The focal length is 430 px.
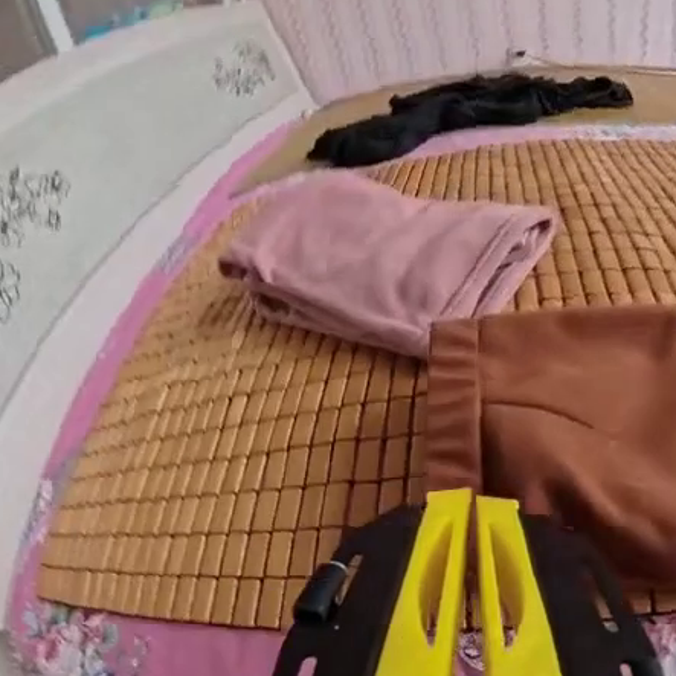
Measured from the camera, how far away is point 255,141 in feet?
4.815

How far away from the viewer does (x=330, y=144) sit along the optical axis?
105.9 cm

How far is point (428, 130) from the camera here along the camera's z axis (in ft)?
3.187

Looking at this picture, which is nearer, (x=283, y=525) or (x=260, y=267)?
(x=283, y=525)

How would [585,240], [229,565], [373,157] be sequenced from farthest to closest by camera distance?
[373,157]
[585,240]
[229,565]

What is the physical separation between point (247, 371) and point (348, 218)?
227 millimetres

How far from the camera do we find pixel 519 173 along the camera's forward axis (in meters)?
0.698

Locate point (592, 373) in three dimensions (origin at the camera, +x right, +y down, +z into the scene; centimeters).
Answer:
(19.1, 1.7, 29.0)

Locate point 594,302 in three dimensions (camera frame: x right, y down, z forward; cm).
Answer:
(25.2, -5.0, 39.3)

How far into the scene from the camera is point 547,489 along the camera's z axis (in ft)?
0.757

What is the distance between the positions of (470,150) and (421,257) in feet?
1.665

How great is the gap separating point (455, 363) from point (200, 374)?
0.374 m

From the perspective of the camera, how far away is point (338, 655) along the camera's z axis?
64mm

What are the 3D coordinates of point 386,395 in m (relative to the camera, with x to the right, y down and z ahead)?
(0.045, 0.054, 0.405)

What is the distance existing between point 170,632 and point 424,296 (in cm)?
40.0

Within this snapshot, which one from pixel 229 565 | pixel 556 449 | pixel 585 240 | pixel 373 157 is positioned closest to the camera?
pixel 556 449

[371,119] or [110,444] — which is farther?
[371,119]

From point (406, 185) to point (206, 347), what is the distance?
448 millimetres

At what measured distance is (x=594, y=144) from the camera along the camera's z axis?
734 mm

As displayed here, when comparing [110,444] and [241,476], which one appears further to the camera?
[110,444]

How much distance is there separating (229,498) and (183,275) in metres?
0.585

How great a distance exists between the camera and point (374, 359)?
452 millimetres

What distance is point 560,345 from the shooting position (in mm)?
316
